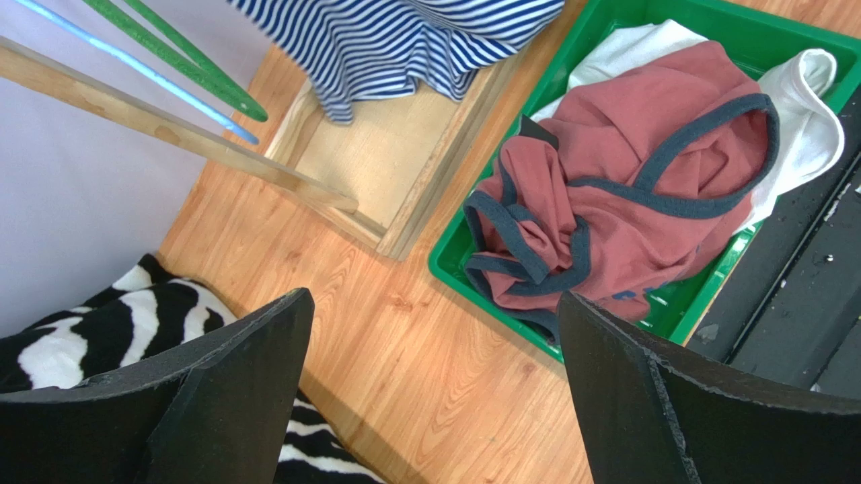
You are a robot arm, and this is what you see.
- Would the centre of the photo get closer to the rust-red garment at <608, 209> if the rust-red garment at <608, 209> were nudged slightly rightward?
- No
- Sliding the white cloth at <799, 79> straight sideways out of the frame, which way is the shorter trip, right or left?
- Right
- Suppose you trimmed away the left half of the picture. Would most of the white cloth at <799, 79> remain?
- Yes
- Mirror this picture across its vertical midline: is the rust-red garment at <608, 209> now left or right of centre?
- Left
